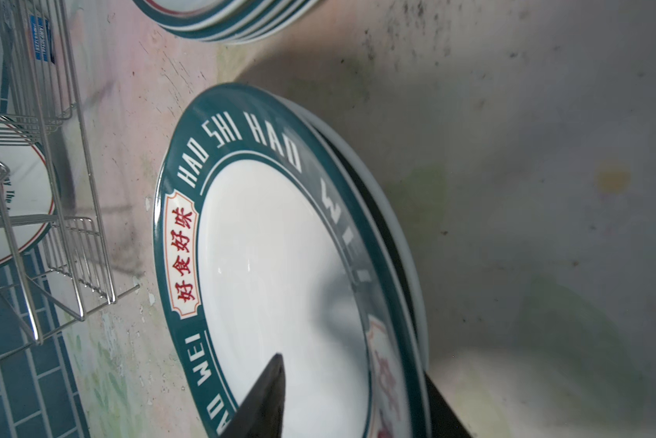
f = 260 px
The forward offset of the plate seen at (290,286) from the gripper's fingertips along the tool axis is 1.8 inches.
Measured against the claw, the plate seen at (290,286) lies left.
